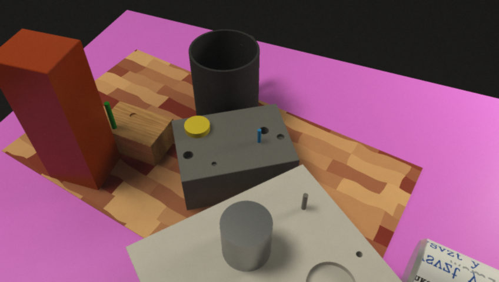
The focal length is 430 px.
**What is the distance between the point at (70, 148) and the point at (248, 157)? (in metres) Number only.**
0.20

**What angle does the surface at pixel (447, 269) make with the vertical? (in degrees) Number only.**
84

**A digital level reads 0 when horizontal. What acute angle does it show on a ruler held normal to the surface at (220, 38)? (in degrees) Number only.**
0

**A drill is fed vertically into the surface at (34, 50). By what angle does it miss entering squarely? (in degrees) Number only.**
0

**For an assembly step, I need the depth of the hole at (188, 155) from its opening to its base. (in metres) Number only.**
0.01

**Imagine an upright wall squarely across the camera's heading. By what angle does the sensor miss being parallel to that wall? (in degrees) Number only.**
48

